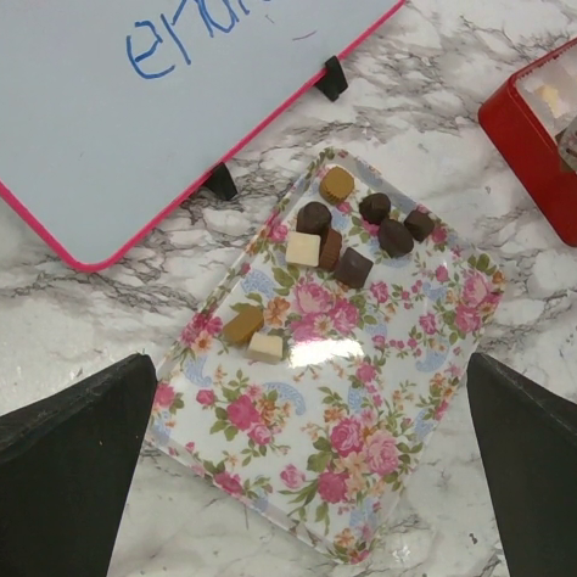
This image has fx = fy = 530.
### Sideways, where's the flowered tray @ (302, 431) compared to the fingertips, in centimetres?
1.8 cm to the left or so.

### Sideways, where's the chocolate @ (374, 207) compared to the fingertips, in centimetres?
4.4 cm to the right or so.

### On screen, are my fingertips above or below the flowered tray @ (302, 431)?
The fingertips appear above the flowered tray @ (302, 431) in the frame.

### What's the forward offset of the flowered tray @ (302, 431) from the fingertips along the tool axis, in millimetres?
About 107 mm.

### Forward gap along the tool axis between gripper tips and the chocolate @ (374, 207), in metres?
Approx. 0.281 m.

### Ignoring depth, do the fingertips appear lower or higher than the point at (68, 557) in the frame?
The fingertips are higher in the frame.

